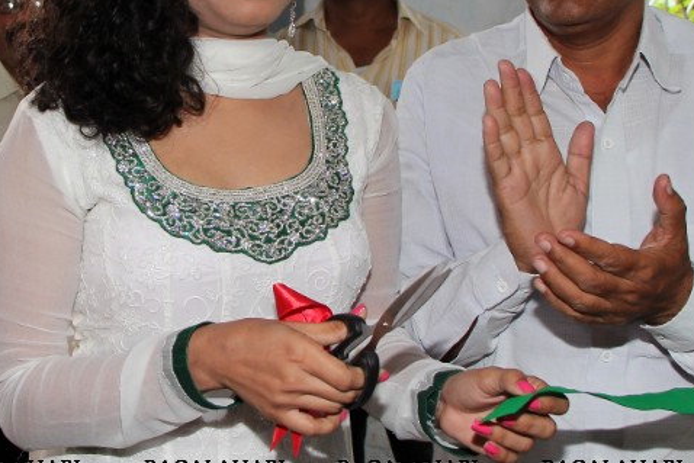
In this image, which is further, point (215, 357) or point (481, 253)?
point (481, 253)

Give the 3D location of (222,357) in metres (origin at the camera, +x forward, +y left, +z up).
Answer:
(1.40, 0.15, -0.15)

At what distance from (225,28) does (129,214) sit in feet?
1.07

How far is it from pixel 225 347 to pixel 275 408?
9 cm

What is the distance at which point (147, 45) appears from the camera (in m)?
1.63

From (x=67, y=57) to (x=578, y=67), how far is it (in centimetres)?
84

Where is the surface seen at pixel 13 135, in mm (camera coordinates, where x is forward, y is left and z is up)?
(1593, 477, 136)

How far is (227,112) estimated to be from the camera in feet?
5.62

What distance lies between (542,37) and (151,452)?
2.97 feet

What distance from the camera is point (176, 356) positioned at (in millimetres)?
1449

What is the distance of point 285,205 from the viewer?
1.64 m

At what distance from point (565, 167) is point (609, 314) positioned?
228mm

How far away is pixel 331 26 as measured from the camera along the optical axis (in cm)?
402

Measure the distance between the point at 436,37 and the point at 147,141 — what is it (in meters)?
2.56

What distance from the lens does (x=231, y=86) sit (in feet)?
5.61

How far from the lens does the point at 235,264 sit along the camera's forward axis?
1.59 metres

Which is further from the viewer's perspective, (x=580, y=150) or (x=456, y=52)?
(x=456, y=52)

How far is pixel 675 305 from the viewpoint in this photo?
5.22 ft

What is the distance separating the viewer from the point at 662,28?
75.7 inches

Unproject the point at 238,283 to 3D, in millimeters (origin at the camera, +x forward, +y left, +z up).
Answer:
(1597, 152, -73)

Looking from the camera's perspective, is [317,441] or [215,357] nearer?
[215,357]
